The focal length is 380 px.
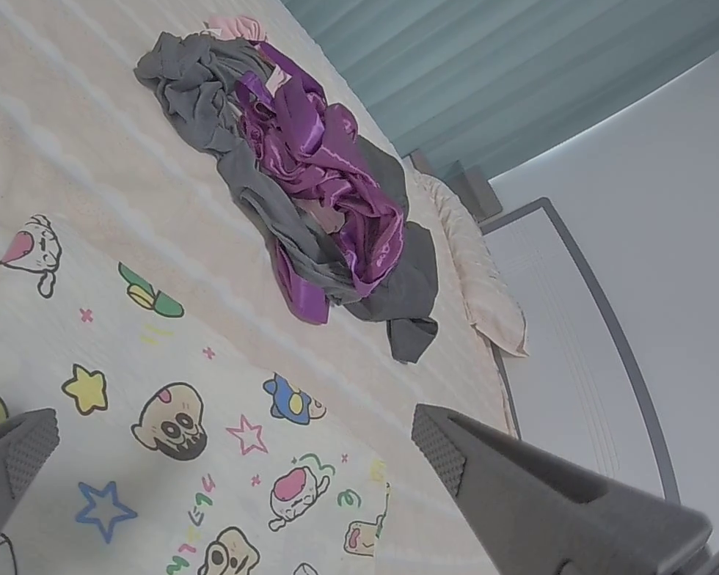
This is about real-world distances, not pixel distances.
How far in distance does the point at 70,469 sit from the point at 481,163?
2120 mm

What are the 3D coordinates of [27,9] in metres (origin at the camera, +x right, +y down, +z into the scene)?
(-0.242, -0.216, 0.166)

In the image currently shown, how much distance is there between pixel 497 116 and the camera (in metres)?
1.733

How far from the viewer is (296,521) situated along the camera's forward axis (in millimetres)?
218

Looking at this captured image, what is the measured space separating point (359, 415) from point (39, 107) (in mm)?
400

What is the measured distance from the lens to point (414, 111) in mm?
1664

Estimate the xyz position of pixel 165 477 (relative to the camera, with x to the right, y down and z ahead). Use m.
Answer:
(-0.081, 0.089, 0.149)

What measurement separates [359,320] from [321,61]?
84.7 centimetres

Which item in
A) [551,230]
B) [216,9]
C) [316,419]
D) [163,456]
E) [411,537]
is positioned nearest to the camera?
[163,456]

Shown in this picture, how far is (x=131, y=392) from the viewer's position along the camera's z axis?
0.493 feet

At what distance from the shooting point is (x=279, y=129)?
0.364 metres

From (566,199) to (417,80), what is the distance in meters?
0.842

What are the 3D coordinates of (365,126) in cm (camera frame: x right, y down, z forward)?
(3.5, -47.0, 108.6)

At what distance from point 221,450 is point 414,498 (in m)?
0.357

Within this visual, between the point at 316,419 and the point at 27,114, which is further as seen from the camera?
the point at 316,419

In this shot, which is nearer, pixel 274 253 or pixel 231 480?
pixel 231 480

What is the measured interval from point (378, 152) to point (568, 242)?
1.306 meters

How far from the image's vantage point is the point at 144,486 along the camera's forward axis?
13.7 centimetres

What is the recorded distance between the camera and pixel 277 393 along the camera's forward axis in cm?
24.1

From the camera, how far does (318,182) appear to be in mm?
340

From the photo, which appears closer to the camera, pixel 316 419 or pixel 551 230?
pixel 316 419

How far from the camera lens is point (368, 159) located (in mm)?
504

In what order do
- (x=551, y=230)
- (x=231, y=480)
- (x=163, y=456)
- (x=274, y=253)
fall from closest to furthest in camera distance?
1. (x=163, y=456)
2. (x=231, y=480)
3. (x=274, y=253)
4. (x=551, y=230)
